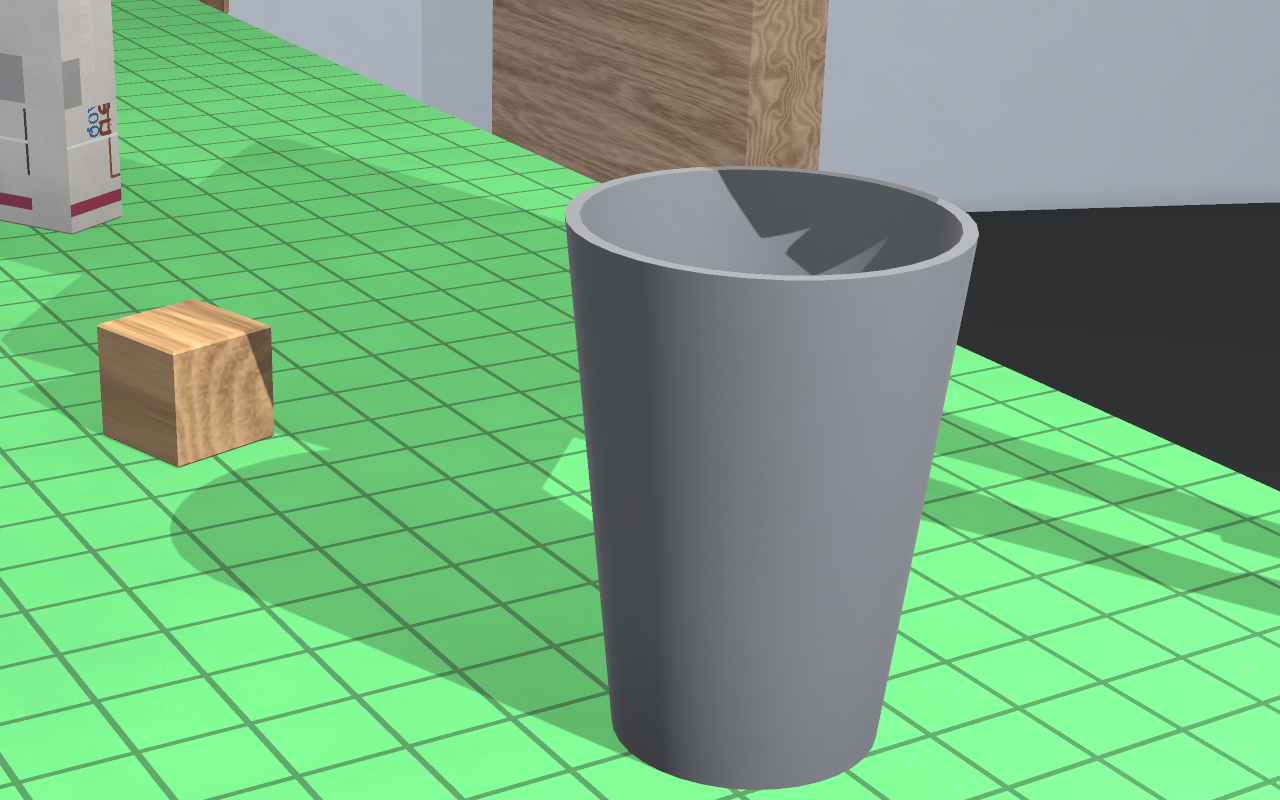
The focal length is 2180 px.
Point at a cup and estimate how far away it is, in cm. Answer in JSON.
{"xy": [759, 452], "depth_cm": 41.2}
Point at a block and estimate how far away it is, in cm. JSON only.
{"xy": [186, 381], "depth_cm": 59.0}
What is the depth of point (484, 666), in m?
0.49
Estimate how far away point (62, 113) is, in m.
0.78
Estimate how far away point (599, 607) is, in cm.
52.4
